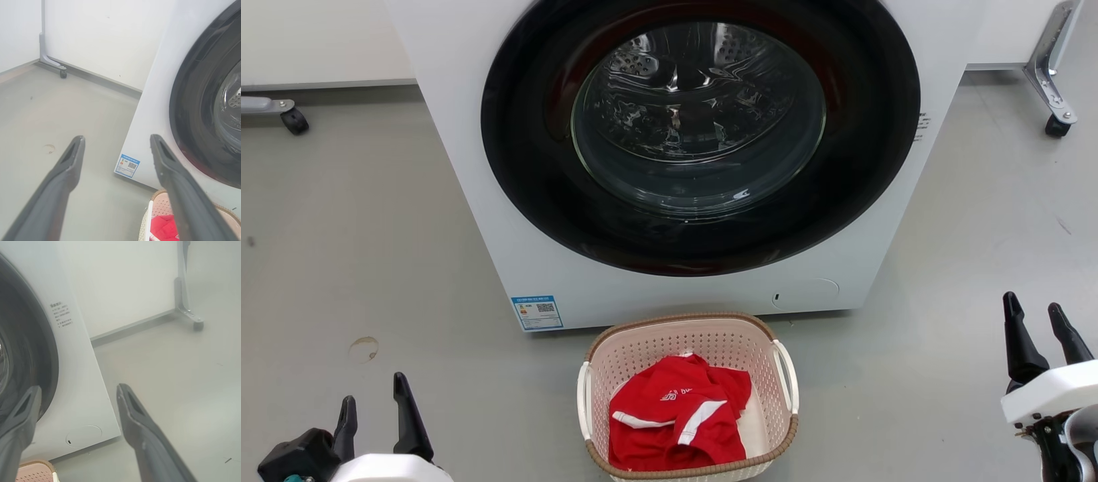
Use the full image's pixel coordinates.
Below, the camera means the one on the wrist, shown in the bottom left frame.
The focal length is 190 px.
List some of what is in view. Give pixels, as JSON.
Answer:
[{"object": "basket", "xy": [34, 477]}]

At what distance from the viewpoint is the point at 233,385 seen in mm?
608

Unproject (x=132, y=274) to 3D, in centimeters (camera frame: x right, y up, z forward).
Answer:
(4.6, 36.5, 83.9)

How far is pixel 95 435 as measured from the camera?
0.51 m

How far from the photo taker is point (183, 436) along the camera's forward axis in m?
0.55

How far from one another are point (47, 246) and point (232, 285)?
963 mm

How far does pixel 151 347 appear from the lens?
90.4 centimetres

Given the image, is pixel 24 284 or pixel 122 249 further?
pixel 122 249

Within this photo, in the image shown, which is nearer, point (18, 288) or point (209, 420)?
point (18, 288)

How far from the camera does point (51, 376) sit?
0.31 m

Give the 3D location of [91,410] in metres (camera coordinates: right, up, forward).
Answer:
(-0.069, -0.118, 0.448)

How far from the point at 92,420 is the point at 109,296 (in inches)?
22.86

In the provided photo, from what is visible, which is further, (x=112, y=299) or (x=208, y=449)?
(x=112, y=299)

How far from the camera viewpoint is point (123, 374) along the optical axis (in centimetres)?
82.0

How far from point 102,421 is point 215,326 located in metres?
0.60

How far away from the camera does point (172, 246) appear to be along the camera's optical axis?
84.6 centimetres

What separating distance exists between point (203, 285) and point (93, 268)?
62.4 cm

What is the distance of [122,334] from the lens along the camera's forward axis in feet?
3.21
